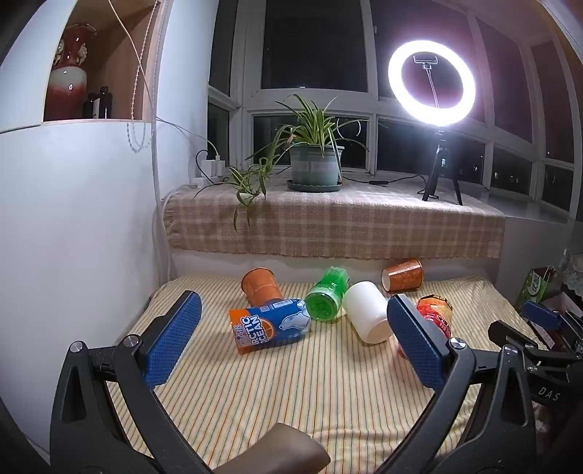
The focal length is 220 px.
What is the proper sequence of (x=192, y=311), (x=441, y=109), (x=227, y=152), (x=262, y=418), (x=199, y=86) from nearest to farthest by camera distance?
(x=192, y=311), (x=262, y=418), (x=441, y=109), (x=199, y=86), (x=227, y=152)

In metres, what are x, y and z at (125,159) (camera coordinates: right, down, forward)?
(-0.338, -0.142, 0.345)

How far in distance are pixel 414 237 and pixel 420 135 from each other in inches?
36.87

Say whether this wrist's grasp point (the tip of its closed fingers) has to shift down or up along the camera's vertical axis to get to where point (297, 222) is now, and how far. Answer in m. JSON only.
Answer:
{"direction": "up", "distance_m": 0.050}

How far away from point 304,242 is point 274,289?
0.440ft

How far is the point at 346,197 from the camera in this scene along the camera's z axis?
1.560 ft

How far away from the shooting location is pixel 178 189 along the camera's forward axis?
53.2 centimetres

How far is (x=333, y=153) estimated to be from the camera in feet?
1.708

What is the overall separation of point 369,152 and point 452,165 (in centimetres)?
67.2

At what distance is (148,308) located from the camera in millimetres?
378

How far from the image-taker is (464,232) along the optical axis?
43.8 centimetres

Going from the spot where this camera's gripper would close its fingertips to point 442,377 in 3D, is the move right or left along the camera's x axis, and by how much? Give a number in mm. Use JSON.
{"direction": "right", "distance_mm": 52}

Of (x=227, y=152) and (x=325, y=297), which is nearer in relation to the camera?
(x=325, y=297)

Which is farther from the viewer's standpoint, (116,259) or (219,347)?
(116,259)

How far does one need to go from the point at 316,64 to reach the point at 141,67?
96.1 centimetres

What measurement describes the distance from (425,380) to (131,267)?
1.680 feet

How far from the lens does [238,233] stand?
48.5 cm

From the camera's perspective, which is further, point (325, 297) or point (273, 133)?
point (273, 133)

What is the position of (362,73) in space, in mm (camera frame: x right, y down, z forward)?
(377, -839, 951)

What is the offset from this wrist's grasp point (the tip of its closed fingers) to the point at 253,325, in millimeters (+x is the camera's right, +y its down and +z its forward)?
(-56, 101, 168)

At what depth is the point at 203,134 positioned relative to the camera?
2.185ft

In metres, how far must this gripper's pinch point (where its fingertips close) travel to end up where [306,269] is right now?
0.379

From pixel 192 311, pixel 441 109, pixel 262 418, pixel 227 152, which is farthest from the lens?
pixel 227 152

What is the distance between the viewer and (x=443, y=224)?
1.438ft

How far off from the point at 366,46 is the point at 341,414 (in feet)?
4.766

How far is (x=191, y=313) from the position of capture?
0.311ft

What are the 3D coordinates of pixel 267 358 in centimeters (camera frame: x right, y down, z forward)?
(-3.8, 19.3, 29.7)
